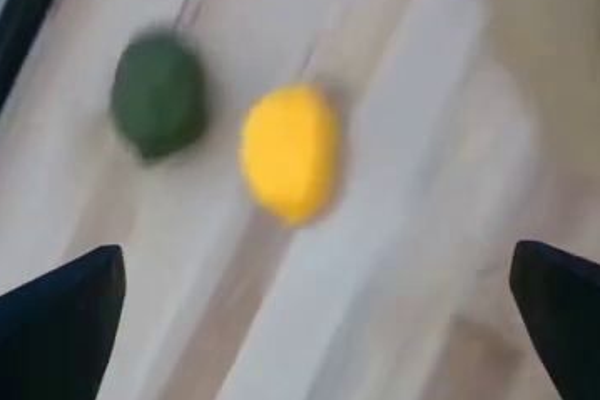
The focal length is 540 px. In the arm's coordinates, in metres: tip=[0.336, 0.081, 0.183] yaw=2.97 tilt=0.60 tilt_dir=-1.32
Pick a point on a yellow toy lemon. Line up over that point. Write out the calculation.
Yellow toy lemon: at (289, 144)
Where the gripper would land: (384, 277)
Offset right in the image ~ -0.041 m
Offset up in the image ~ 0.065 m
Image right, in the arm's axes = (cos(yaw), sin(yaw)) = (cos(2.97), sin(2.97)) = (-0.985, 0.171)
Image up, in the arm's axes = (-sin(yaw), cos(yaw)) = (-0.171, -0.985)
Move = offset right * image right + offset up * image up = -0.041 * (-0.985, 0.171) + 0.065 * (-0.171, -0.985) = (0.029, -0.071) m
Goal = tip + move = (0.336, 0.081) + (0.029, -0.071) = (0.365, 0.010) m
Length of the move = sqrt(0.029**2 + (-0.071)**2) = 0.077 m
Lined up before the move (within 0.02 m)? 0.077 >= 0.02, so no
